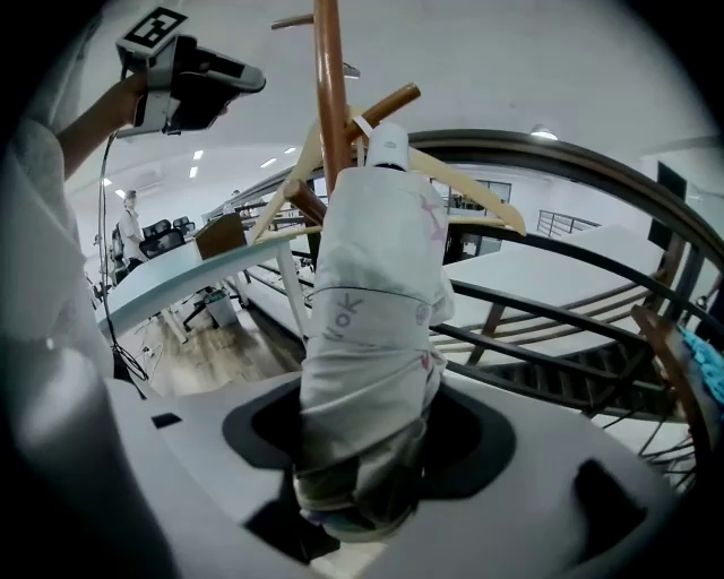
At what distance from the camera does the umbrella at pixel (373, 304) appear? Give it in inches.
Approx. 2.3 inches
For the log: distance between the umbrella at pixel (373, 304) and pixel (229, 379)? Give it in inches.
Approx. 52.1 inches
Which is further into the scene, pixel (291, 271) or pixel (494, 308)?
Pixel (494, 308)
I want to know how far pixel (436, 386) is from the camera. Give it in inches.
Approx. 2.4 inches
